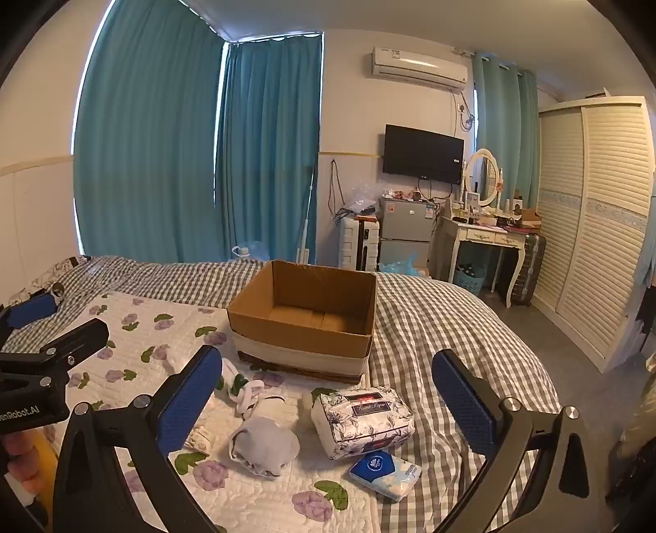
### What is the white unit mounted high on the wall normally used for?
Cooling or heating the room

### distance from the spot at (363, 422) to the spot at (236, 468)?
0.167m

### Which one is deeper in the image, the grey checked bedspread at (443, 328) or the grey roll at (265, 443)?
the grey checked bedspread

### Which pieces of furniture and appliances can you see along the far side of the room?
Fridge, TV, air conditioner, dressing table, wardrobe

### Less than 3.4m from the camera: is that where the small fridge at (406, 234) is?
yes

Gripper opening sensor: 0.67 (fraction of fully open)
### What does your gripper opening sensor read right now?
My gripper opening sensor reads 0.67 of fully open.

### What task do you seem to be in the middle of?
I seem to be packing or sorting the small items lying near an open box.

